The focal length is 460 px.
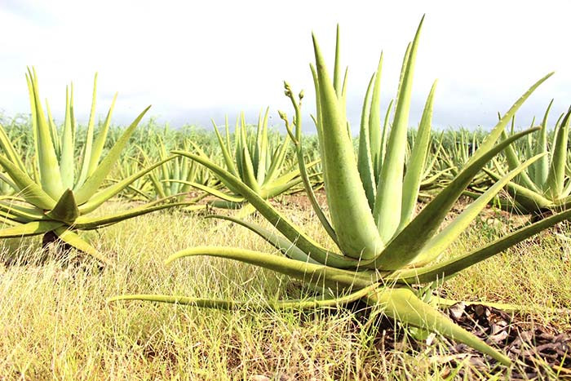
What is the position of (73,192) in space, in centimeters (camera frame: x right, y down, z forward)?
(-119, 1, 256)

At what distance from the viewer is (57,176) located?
2.72 m

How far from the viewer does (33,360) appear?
1.63m

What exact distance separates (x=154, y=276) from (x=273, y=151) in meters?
3.00

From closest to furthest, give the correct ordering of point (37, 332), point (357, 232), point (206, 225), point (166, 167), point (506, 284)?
1. point (357, 232)
2. point (37, 332)
3. point (506, 284)
4. point (206, 225)
5. point (166, 167)

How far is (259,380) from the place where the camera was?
1.54 metres

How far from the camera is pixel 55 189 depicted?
272cm

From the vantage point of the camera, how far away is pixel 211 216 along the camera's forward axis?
180 cm

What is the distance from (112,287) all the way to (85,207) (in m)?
0.67

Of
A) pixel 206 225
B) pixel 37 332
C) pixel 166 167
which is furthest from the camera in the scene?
pixel 166 167

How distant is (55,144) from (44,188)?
981 mm

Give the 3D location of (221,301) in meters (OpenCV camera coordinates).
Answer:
(-0.23, 0.39, 1.63)

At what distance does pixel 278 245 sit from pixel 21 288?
4.70ft

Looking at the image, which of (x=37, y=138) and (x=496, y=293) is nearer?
(x=496, y=293)

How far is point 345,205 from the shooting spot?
1.50 m

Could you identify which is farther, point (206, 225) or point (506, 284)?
point (206, 225)

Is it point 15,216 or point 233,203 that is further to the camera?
point 233,203

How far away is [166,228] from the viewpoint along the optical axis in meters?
4.02

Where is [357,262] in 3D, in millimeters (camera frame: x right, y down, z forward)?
(261, 259, 1652)

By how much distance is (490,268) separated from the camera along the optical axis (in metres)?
2.42

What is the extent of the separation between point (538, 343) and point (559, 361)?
143 mm

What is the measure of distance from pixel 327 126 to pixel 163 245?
7.29 ft

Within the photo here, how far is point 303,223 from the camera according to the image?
4.08 meters
